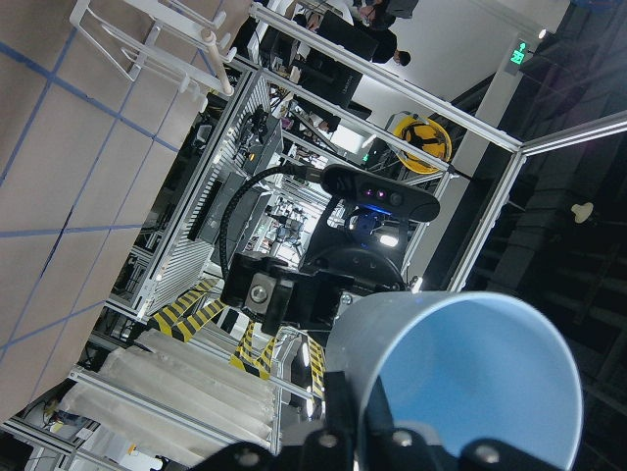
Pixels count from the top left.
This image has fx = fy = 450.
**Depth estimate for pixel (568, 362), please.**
The distance from the camera to pixel (568, 362) is 15.3 cm.

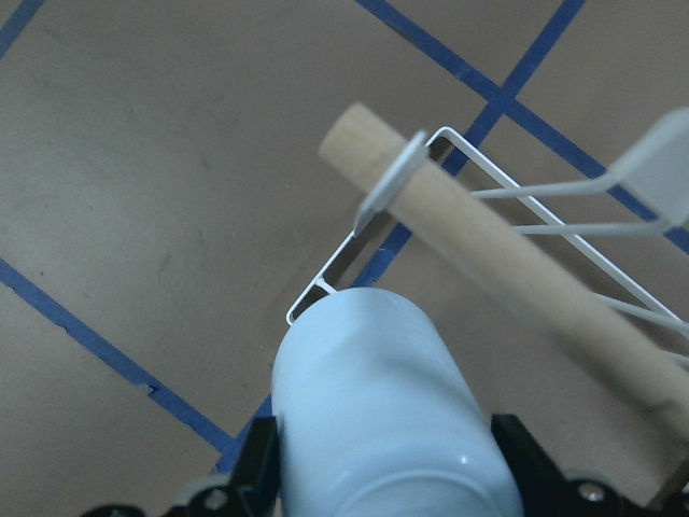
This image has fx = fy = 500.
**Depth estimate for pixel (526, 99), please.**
The distance from the camera to pixel (526, 99) is 27.0 cm.

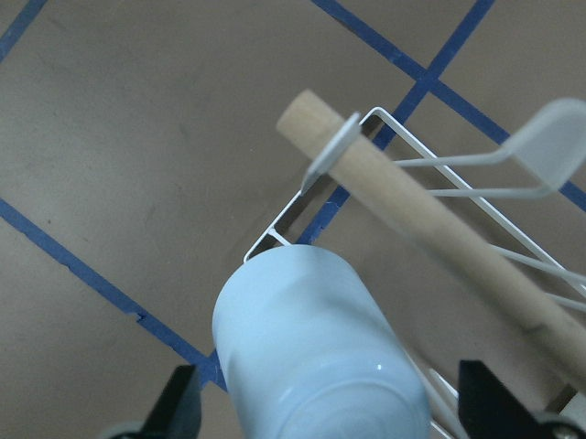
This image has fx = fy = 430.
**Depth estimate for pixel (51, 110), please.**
The distance from the camera to pixel (51, 110) is 28.1 cm.

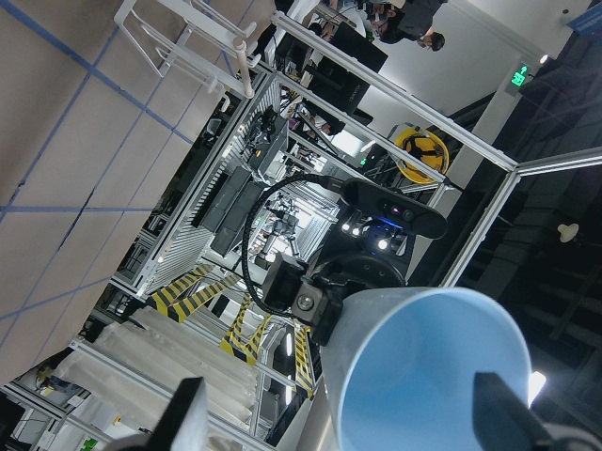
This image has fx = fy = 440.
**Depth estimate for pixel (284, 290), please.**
The distance from the camera to pixel (284, 290) is 24.8 cm.

